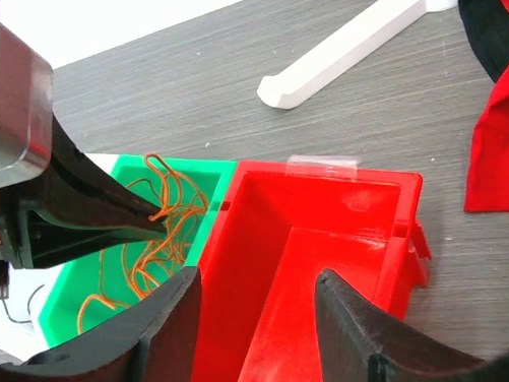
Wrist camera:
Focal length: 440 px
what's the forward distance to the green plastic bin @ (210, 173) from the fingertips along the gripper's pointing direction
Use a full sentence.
The forward offset of the green plastic bin @ (210, 173) from the gripper's fingertips along the gripper's pointing direction is 14.0 cm.

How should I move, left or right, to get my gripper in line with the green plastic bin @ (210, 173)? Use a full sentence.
To line up with the green plastic bin @ (210, 173), the gripper must shift left.

